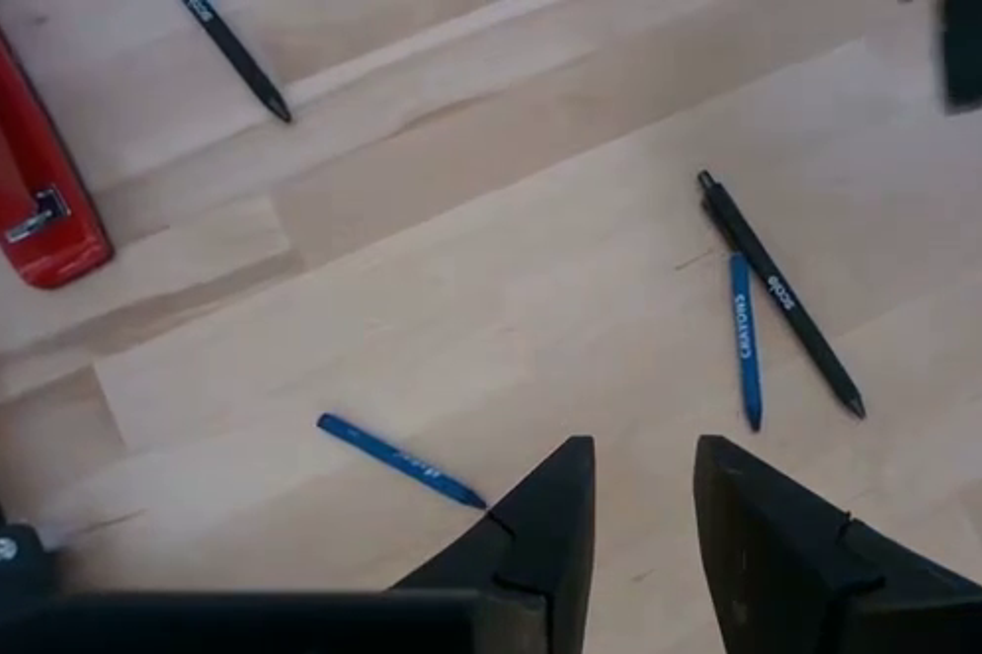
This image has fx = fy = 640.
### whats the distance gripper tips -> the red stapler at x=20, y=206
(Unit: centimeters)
roughly 30.6 centimeters

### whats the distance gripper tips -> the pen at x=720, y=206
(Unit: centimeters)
roughly 24.1 centimeters

